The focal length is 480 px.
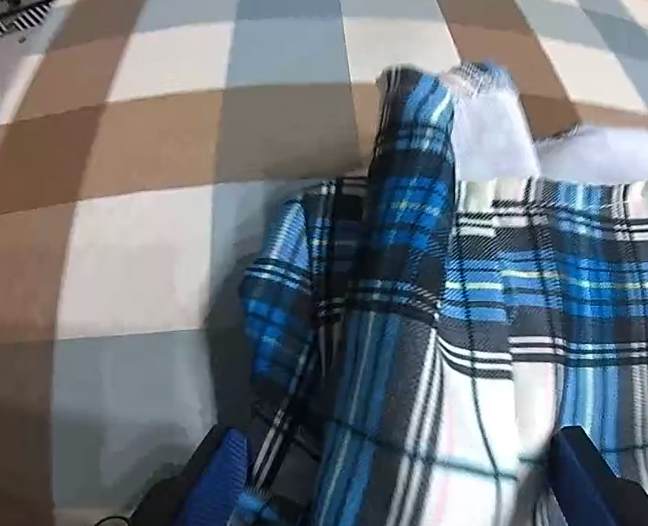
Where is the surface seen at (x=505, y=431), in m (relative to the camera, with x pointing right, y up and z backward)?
(0.043, -0.040, -0.104)

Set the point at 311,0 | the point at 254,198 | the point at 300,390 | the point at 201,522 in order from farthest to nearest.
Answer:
1. the point at 311,0
2. the point at 254,198
3. the point at 300,390
4. the point at 201,522

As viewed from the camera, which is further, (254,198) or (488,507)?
(254,198)

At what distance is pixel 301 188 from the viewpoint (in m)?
0.192

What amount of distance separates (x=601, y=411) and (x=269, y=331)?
99 mm

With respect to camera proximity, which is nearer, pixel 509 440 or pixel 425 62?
pixel 509 440

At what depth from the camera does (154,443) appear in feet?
0.470

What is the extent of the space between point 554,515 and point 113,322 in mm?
158

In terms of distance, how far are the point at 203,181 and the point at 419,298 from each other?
119mm

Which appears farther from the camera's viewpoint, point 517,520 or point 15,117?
point 15,117

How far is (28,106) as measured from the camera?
22.1 cm

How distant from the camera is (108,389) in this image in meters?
0.152

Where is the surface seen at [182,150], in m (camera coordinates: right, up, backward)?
(-0.063, 0.050, -0.203)

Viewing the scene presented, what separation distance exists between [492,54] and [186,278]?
0.661 ft

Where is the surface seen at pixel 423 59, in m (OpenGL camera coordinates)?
(0.049, 0.110, -0.238)

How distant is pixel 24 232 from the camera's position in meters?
0.184

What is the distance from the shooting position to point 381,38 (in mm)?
244

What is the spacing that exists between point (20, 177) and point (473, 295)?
208 mm

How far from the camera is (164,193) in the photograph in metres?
0.193

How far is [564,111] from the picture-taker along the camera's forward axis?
0.739ft

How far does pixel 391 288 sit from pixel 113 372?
0.106 metres

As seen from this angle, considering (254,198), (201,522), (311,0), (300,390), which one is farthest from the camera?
(311,0)

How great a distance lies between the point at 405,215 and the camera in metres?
0.119
